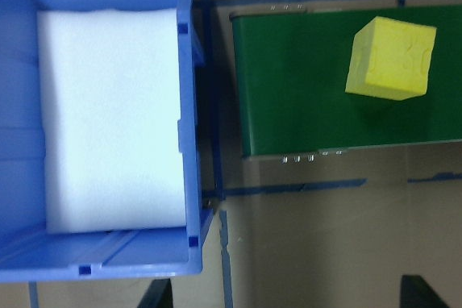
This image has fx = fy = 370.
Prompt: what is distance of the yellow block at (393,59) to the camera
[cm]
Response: 35.1 centimeters

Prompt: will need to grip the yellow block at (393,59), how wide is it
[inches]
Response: 3.1 inches

